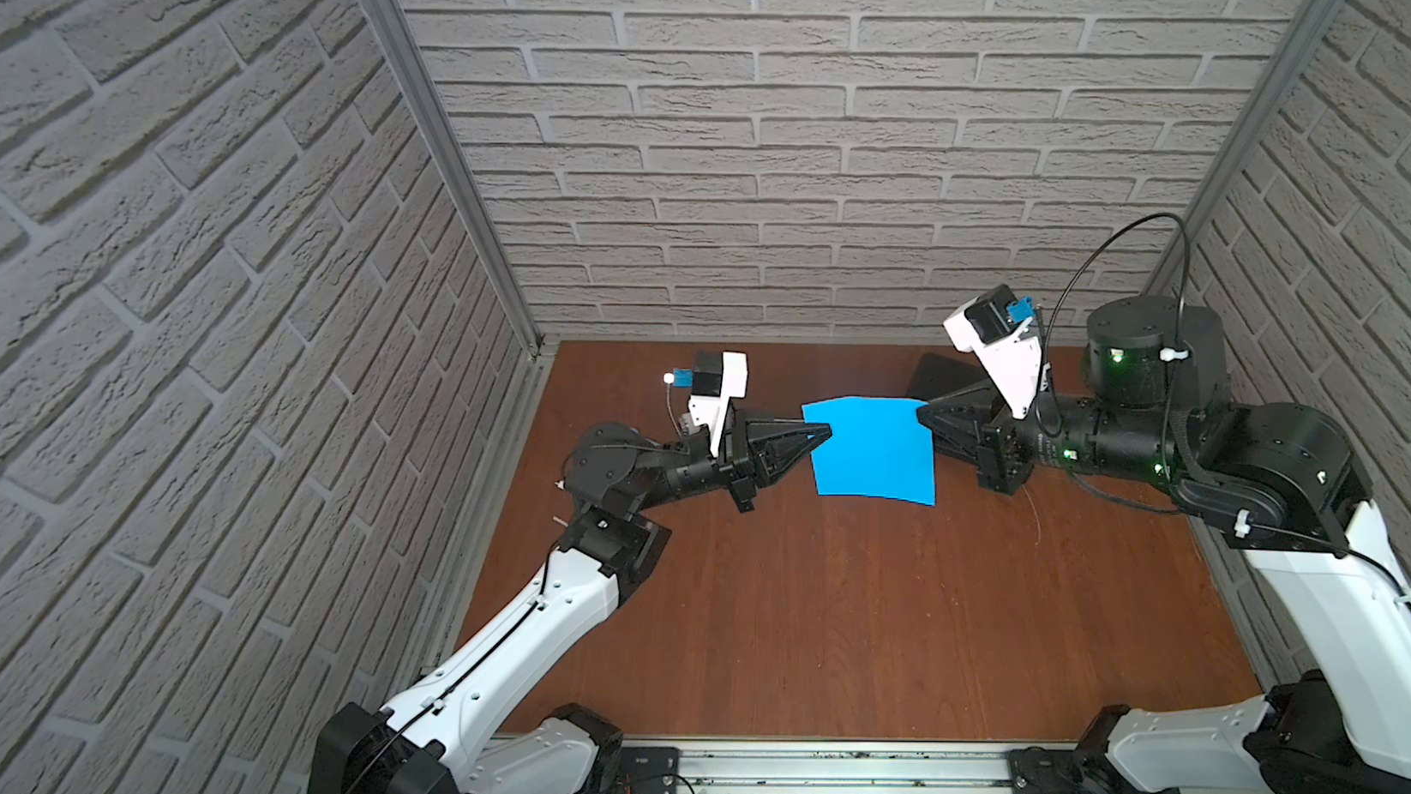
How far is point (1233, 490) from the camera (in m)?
0.353
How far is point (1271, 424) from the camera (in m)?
0.371
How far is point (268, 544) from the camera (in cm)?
64.5
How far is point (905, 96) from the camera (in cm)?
90.1
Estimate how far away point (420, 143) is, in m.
0.910
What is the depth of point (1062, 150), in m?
0.966
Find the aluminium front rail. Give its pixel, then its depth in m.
(725, 783), 0.771 m
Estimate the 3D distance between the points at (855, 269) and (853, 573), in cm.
54.4
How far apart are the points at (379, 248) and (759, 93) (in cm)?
55.5
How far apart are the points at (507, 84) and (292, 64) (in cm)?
26.9
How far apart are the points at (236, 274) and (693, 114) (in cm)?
58.6
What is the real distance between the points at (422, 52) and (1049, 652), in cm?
119.6
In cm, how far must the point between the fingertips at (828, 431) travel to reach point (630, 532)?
20.6
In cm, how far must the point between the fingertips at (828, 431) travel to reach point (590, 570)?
24.4
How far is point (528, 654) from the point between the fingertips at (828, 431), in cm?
30.7
